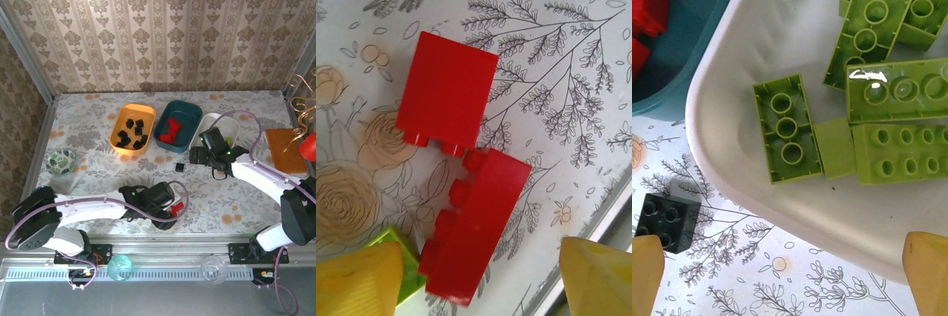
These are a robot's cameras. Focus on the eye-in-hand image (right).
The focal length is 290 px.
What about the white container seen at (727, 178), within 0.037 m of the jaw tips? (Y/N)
N

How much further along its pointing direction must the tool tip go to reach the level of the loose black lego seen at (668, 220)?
Approximately 0.070 m

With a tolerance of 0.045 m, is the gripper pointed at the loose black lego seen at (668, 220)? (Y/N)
N

